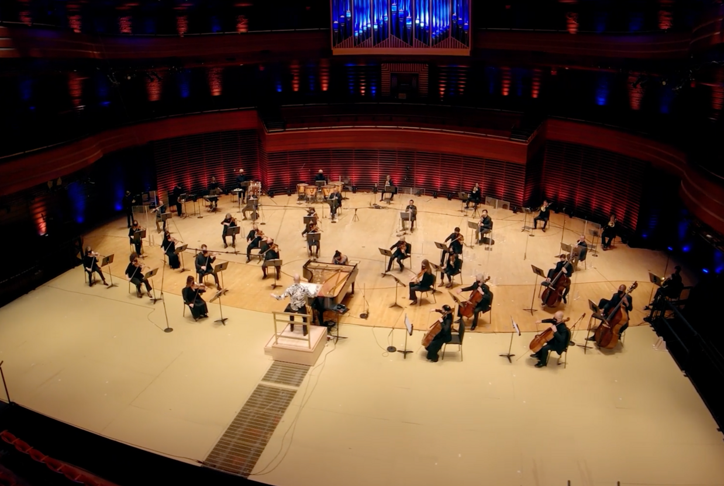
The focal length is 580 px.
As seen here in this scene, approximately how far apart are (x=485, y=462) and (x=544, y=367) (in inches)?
117

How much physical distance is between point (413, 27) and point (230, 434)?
1553 cm

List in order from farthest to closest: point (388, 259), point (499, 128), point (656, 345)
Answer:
point (499, 128)
point (388, 259)
point (656, 345)

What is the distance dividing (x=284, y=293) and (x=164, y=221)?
7.20 m

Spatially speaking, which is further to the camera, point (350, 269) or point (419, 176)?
point (419, 176)

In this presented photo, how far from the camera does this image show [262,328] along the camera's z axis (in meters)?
12.4

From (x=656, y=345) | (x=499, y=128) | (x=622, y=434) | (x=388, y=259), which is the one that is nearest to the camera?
(x=622, y=434)

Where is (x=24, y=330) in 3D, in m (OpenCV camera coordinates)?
(-7.23, 1.88, 12.35)

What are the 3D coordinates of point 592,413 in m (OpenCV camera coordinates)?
(3.86, 2.85, 9.69)

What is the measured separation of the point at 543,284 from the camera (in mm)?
13190

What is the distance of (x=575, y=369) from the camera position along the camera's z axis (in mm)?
10889

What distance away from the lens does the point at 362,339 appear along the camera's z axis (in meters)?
11.9

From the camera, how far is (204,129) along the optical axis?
2177 centimetres

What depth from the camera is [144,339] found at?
1194 centimetres

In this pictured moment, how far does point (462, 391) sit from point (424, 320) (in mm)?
2708

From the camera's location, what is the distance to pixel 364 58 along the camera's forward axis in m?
21.9

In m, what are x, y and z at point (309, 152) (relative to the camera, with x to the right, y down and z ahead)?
(-2.05, -3.50, 22.50)

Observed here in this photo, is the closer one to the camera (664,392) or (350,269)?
(664,392)

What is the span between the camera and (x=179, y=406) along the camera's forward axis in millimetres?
9848

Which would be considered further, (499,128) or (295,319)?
(499,128)

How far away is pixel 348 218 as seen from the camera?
1953 cm

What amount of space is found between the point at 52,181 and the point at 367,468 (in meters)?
12.0

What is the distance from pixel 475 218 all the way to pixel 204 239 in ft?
28.9
